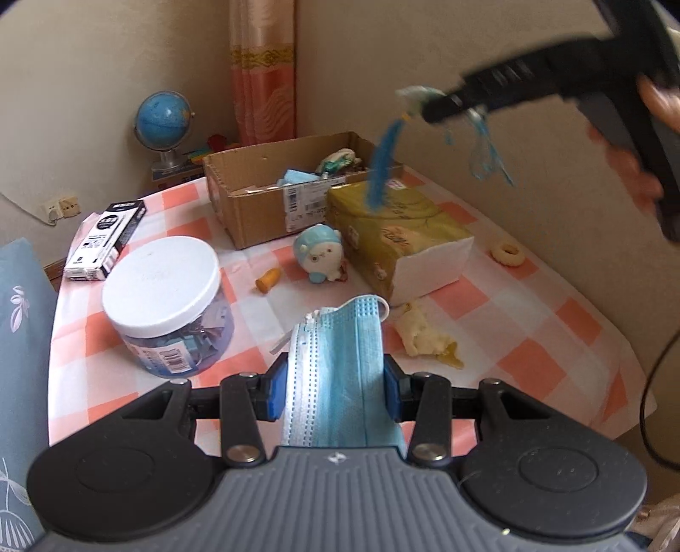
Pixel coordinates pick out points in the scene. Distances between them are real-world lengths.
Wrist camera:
The estimated distance from the spot at (110,420) to the spot at (434,101) is 21.8 centimeters.
From where the picture was taken, the spot at (434,101) is about 16.6 centimeters away.
The spot at (267,43) is at a depth of 65.4 centimeters.
From the viewpoint of this photo, the spot at (394,270) is 25.6 centimeters away.
From the viewpoint of this photo, the spot at (137,268) is 21.5 centimeters away.
Of the spot at (457,26) and the spot at (110,420), the one sitting further away is the spot at (457,26).
From the viewpoint of this photo, the spot at (425,446) is 6.3 centimeters away.
